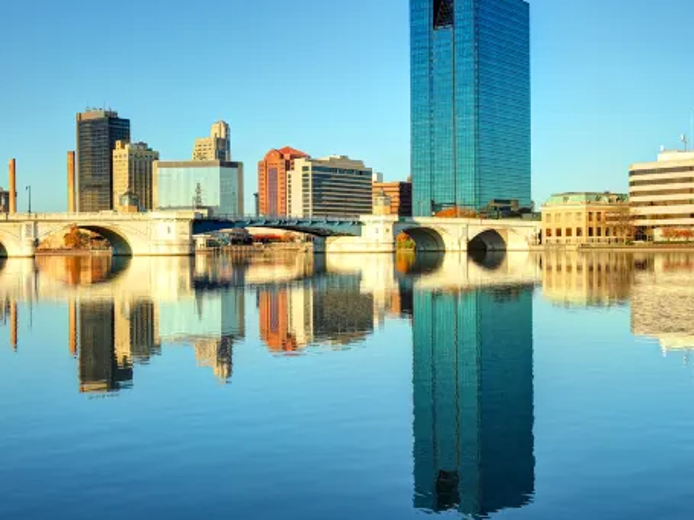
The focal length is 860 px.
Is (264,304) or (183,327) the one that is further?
(264,304)

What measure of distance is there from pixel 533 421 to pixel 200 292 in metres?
53.8

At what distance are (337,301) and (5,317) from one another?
23.0 meters

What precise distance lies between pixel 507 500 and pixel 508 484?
3.46ft

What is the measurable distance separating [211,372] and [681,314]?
2937cm

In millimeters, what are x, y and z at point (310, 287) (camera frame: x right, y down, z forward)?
(-3402, 2554, 79671)

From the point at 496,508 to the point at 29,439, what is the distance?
12.3 m

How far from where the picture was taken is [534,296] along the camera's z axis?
6596 centimetres

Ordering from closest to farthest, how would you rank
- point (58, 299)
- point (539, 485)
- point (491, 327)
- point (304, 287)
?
point (539, 485) → point (491, 327) → point (58, 299) → point (304, 287)

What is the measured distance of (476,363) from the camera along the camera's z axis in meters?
33.4

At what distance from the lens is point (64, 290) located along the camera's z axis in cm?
7656

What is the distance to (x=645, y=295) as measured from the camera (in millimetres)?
63467

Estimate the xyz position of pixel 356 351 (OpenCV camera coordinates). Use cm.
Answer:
(40, 401, 3753)

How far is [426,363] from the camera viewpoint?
34.0 meters

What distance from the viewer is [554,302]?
60119 millimetres

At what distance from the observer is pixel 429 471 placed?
1925cm

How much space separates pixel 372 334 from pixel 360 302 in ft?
62.4

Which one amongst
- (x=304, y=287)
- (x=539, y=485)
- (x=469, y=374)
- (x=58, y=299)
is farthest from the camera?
(x=304, y=287)

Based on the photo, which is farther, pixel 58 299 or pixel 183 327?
pixel 58 299

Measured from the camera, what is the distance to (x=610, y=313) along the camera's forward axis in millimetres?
51289

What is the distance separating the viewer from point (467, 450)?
20968 mm

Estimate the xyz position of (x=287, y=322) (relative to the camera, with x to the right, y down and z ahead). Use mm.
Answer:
(-3413, 3590, 49242)

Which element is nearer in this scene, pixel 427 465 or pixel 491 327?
pixel 427 465
